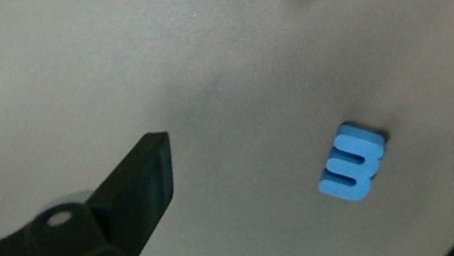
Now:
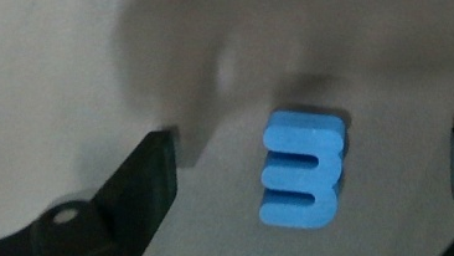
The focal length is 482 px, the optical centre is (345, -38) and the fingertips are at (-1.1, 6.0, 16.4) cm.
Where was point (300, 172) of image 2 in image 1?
[351, 165]
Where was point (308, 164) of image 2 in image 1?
[357, 161]
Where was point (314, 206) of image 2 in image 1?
[355, 187]
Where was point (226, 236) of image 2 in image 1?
[295, 195]
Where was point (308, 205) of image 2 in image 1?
[351, 186]
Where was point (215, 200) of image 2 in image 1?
[290, 172]
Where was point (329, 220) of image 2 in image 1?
[364, 196]
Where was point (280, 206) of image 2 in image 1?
[334, 183]
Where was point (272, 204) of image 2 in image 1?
[329, 181]
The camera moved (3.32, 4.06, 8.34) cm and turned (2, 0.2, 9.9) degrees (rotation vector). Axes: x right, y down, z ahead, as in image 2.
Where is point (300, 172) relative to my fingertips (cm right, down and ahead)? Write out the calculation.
Same point in image 1: (351, 165)
Lens distortion: small
Corrected for the turn = (351, 165) rotated by (-2, -0.2, -9.9) degrees = (386, 181)
Shift in x = 386 - 300 = 86 px
Pixels from centre = 386 - 345 = 41 px
Depth = (focal length · move right - pixels from centre · move ahead) / shift = (482 · 3.32 - 41 · 8.34) / 86 = (1600.24 - 341.94) / 86 = 1258.3 / 86 = 14.6 cm
Right of the camera = (x - centre x) · depth / focal length = (300 - 345) · 14.6 / 482 = -1.4 cm
Down from the camera = (y - centre y) · depth / focal length = (172 - (-38)) · 14.6 / 482 = 6.4 cm
Offset = (right, down, depth) - fingertips = (-1.4, 6.4, 14.6) - (-1.1, 6.0, 16.4) = (-0.3, 0.4, -1.8) cm
Is that point where the fingertips would close? yes
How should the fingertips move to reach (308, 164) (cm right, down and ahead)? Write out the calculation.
Same point in image 1: (357, 161)
Lens distortion: small
Corrected for the turn = (357, 161) rotated by (-2, -0.2, -9.9) degrees = (391, 176)
Shift in x = 391 - 308 = 83 px
Pixels from centre = 391 - 345 = 46 px
Depth = (focal length · move right - pixels from centre · move ahead) / shift = (482 · 3.32 - 46 · 8.34) / 83 = (1600.24 - 383.64) / 83 = 1216.6 / 83 = 14.7 cm
Right of the camera = (x - centre x) · depth / focal length = (308 - 345) · 14.7 / 482 = -1.1 cm
Down from the camera = (y - centre y) · depth / focal length = (164 - (-38)) · 14.7 / 482 = 6.2 cm
Offset = (right, down, depth) - fingertips = (-1.1, 6.2, 14.7) - (-1.1, 6.0, 16.4) = (0.0, 0.2, -1.7) cm
Is that point where the fingertips would close? yes
